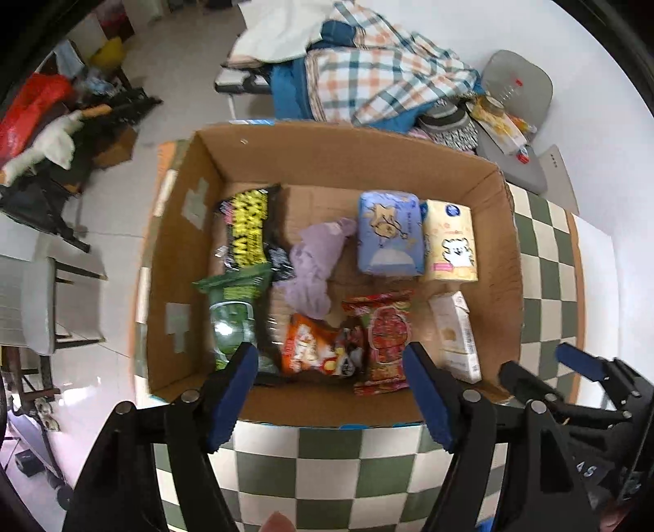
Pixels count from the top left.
Of the yellow tissue pack @ (450, 242) and the green packet @ (237, 311), the one nearer the lens is the green packet.
Of the surface at (231, 179) and the orange snack bag @ (315, 348), the one nearer the lens is the orange snack bag @ (315, 348).
From the viewpoint of this photo, the cardboard box @ (327, 164) is 0.248 m away.
The blue tissue pack @ (390, 233) appears at a camera distance of 0.262 m.
The estimated distance from the white carton @ (456, 336) to the crumpled purple cloth @ (315, 262) is 0.166 m.
Along the camera's viewing axis, the black-and-yellow packet @ (249, 229) is 0.244 m out.
